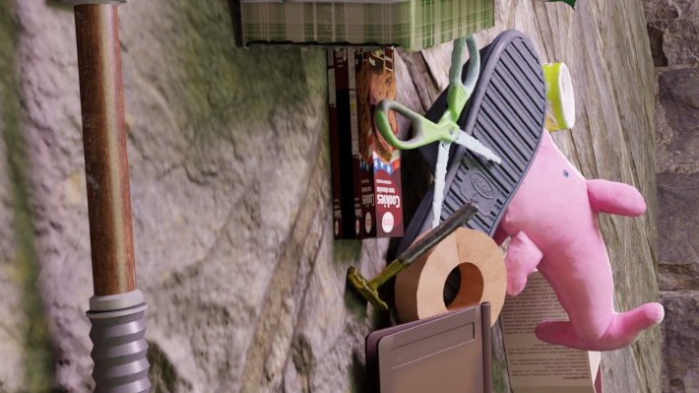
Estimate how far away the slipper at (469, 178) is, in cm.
78.9
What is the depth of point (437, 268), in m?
0.696
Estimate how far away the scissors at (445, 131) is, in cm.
69.6
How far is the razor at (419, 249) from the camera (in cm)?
65.8
